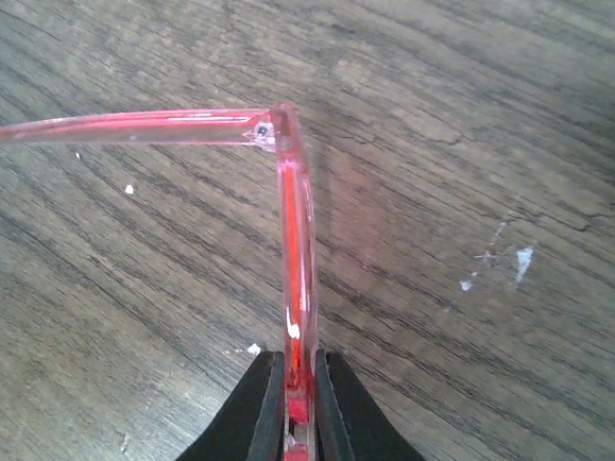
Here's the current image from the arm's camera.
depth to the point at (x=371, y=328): 12.7 centimetres
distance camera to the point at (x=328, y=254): 13.1 centimetres
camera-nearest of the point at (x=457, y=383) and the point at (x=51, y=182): The point at (x=457, y=383)
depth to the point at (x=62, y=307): 13.8 centimetres
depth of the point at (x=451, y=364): 12.4 centimetres
